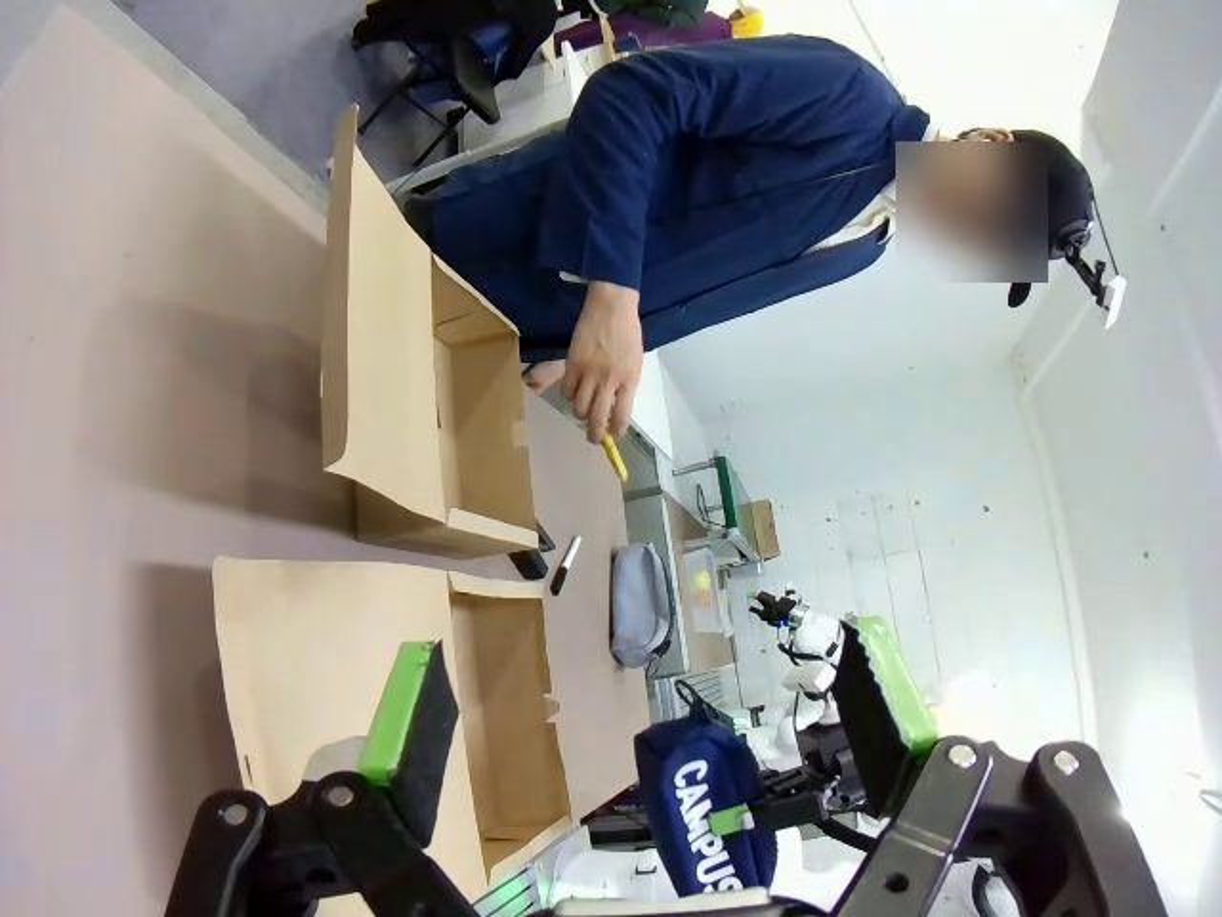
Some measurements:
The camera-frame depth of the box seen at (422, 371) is fifty-one centimetres.
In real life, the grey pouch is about twenty-one centimetres long.
